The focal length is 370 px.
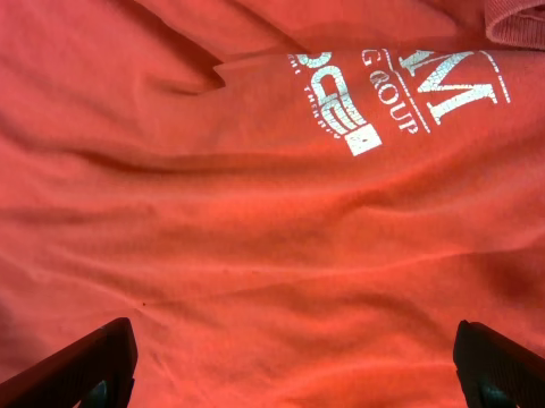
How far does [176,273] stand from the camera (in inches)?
9.56

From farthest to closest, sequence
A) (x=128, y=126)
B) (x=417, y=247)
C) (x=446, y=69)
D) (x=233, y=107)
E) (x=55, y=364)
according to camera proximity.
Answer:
1. (x=128, y=126)
2. (x=233, y=107)
3. (x=417, y=247)
4. (x=446, y=69)
5. (x=55, y=364)

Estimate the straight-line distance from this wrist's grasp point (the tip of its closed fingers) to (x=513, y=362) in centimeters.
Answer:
4.8

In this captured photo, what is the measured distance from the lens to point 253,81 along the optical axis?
195 millimetres

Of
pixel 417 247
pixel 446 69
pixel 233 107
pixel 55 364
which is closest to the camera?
pixel 55 364

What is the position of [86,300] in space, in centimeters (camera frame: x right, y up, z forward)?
(-13.5, -7.1, 28.0)

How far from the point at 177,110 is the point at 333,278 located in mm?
130

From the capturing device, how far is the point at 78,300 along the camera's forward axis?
283mm

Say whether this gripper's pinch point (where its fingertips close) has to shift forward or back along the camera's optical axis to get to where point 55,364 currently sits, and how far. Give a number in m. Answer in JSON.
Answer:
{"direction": "back", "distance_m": 0.024}

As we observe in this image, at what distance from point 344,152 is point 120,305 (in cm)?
19.2

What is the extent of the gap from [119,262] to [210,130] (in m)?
0.116

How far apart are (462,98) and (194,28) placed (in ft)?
0.464

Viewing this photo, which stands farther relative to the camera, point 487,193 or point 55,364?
point 487,193

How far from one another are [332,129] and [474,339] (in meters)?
0.124

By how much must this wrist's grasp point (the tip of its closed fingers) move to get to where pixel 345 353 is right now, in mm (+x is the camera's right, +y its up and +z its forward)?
(35, -52, 115)

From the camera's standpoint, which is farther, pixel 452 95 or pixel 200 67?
pixel 200 67

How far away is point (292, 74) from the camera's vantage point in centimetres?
18.6

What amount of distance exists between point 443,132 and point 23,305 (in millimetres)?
333

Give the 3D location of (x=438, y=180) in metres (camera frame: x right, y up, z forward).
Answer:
(0.080, 0.011, 0.170)

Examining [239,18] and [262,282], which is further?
[262,282]

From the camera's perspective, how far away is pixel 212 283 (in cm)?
23.4

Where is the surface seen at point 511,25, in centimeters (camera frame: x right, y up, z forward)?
(9.9, 7.5, 14.4)

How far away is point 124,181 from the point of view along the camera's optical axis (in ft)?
0.794

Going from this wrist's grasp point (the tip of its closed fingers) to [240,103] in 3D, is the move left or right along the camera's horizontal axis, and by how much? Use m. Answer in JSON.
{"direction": "left", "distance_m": 0.025}

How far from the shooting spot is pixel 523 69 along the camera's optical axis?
147mm

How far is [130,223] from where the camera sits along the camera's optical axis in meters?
0.248

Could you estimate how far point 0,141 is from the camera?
0.275 m
